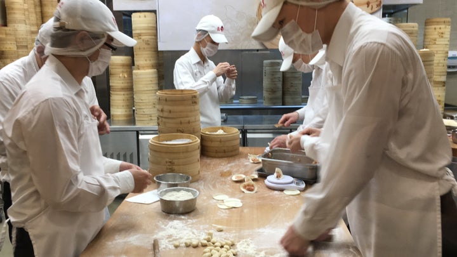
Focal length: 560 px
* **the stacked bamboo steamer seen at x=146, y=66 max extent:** 0.85 meters
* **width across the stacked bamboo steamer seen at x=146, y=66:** 0.17 meters
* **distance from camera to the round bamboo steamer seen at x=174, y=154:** 2.71 meters
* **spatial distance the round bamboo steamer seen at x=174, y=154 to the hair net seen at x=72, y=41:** 0.75 meters
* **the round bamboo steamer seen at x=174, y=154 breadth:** 0.24 meters
